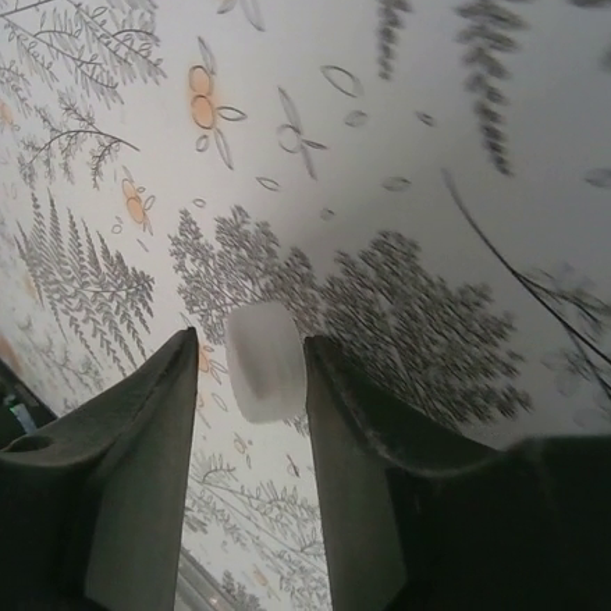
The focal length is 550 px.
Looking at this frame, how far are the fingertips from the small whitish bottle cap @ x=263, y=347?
0.3 cm
